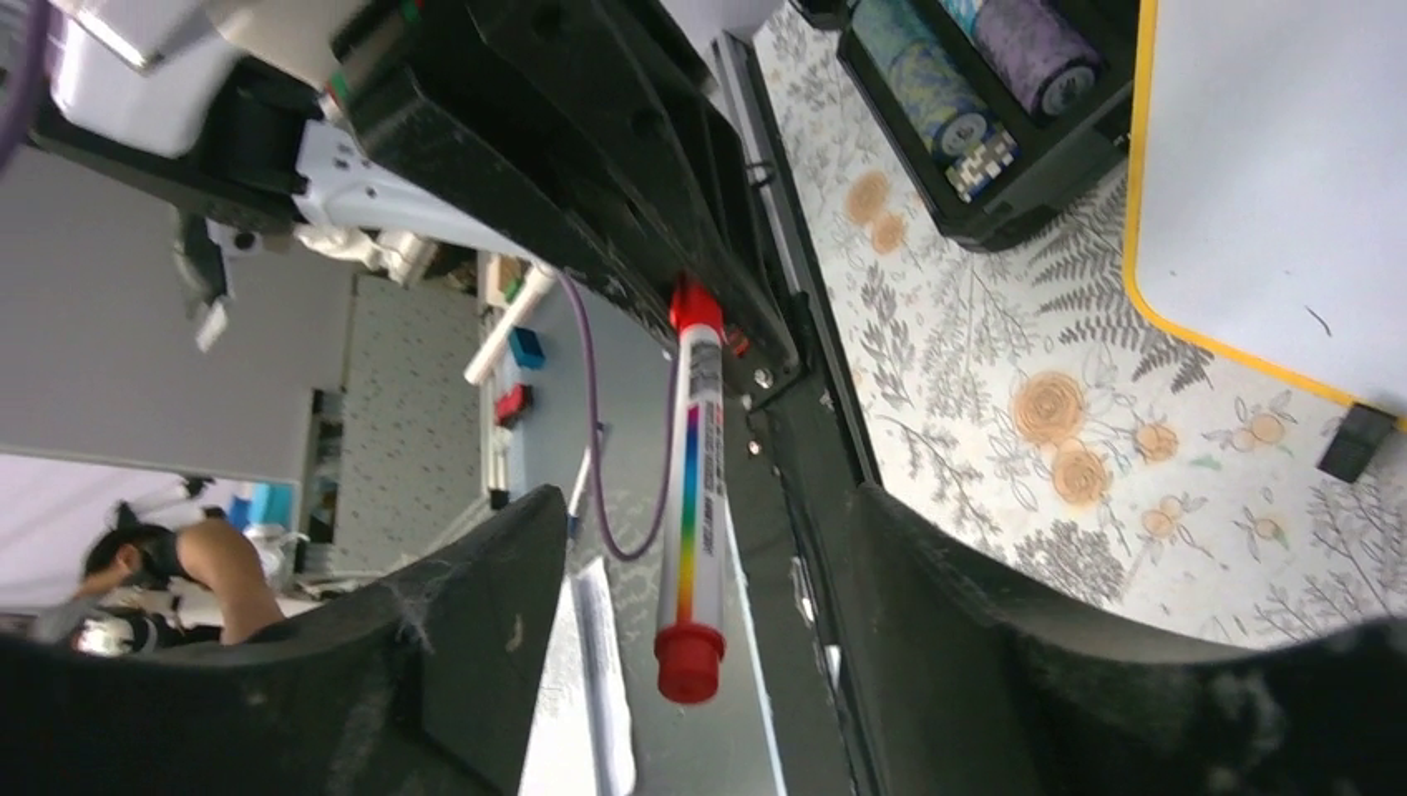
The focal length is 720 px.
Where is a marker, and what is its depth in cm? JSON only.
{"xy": [691, 645], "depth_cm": 10.5}
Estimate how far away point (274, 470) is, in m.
2.158
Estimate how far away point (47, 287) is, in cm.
195.5
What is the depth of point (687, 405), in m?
0.152
